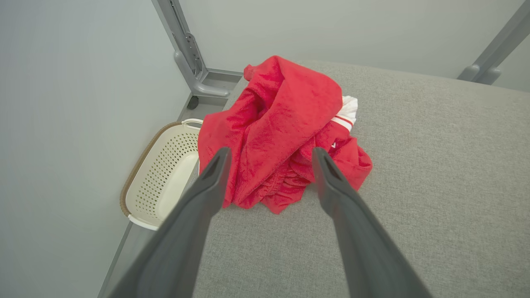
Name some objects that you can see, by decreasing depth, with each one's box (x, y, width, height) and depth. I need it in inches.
- white plastic basket: [120, 119, 82, 111], 24.6 in
- red cloth: [198, 56, 174, 158], 8.0 in

